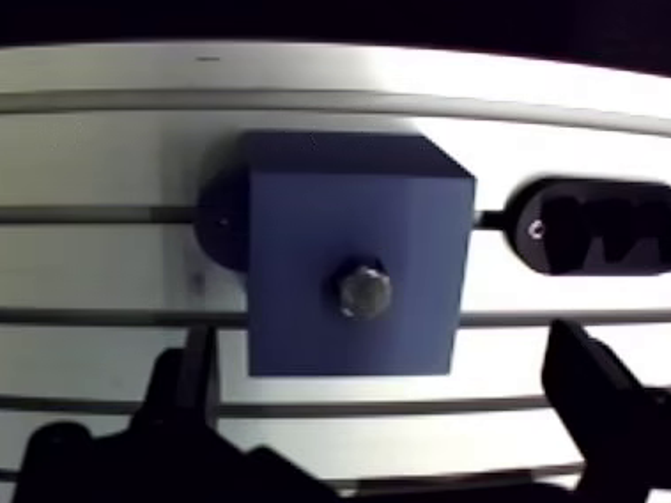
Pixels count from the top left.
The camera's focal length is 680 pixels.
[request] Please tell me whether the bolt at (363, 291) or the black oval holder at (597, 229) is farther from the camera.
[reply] the black oval holder
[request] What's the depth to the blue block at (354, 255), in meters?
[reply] 0.225 m
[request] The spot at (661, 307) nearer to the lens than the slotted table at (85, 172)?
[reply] no
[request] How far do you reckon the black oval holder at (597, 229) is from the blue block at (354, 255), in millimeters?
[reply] 118 mm
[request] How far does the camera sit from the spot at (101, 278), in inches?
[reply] 11.4 in
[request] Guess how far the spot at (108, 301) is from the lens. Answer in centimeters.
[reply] 29.5 cm
